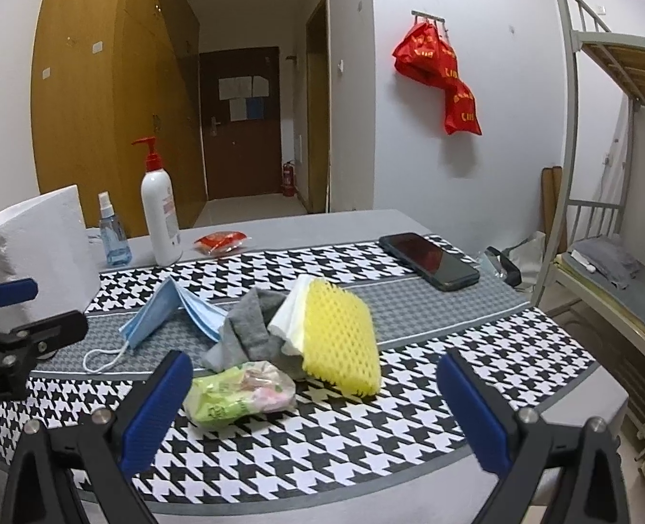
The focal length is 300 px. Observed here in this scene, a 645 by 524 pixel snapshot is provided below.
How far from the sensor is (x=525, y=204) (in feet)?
5.486

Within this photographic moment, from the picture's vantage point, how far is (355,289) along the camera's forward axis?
354 millimetres

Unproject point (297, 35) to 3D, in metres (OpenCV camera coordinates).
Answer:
(-0.276, -2.688, 2.717)

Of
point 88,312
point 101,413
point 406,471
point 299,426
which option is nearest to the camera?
point 101,413

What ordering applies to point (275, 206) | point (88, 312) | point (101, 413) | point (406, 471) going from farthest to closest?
point (275, 206) → point (88, 312) → point (406, 471) → point (101, 413)

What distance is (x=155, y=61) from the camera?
58.60 inches

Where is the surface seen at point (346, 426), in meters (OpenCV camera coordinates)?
(0.018, 0.118, 0.188)

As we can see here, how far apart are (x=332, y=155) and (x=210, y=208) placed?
1989 millimetres

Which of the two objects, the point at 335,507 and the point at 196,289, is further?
the point at 196,289

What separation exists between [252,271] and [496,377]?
1.067ft

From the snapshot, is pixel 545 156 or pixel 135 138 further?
pixel 545 156

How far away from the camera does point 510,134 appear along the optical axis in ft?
4.676

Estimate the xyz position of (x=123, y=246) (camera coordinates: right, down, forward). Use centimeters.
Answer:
(-33.9, -2.8, 42.0)

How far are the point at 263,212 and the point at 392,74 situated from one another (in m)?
2.272

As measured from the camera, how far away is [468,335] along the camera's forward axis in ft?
0.890

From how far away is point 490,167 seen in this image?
1.491 m

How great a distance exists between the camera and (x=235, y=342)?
222 millimetres

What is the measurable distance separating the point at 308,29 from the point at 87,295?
2932mm

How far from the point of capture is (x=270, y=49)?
9.965ft

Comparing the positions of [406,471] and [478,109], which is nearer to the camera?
[406,471]

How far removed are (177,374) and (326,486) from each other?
125 millimetres

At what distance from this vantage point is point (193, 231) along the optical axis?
542mm

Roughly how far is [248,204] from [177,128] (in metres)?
1.405
